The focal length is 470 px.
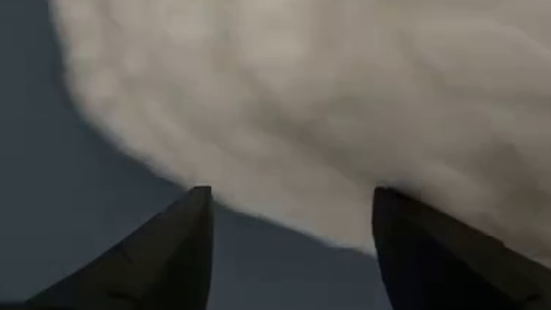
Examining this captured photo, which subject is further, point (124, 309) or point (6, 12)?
point (6, 12)

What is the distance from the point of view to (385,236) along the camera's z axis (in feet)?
0.332

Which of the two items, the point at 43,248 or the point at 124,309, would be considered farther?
the point at 43,248

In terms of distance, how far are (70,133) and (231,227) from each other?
7.8 cm

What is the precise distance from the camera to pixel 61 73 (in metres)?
0.188

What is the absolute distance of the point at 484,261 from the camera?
7.2 cm

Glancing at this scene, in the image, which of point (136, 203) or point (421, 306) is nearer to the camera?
point (421, 306)

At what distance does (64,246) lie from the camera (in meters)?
0.188

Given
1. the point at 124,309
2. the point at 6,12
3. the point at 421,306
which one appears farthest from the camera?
the point at 6,12

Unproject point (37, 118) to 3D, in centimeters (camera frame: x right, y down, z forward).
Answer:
(-9.6, -1.5, 18.5)

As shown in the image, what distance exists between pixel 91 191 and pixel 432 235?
149 mm

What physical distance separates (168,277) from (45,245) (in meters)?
0.141

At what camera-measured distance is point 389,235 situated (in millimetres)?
98

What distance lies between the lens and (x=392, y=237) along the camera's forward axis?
9.6 centimetres

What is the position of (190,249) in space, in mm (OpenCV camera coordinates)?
(-14, 16, 80)

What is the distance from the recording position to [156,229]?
0.268 feet

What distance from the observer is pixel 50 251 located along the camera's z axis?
187 mm

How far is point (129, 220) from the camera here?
0.195 m

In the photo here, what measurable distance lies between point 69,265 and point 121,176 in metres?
0.040

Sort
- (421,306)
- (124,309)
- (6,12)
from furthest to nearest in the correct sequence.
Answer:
(6,12)
(421,306)
(124,309)

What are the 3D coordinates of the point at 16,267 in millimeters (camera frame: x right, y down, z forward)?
(-101, 44, 183)

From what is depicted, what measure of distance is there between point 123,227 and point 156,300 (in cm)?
13.9
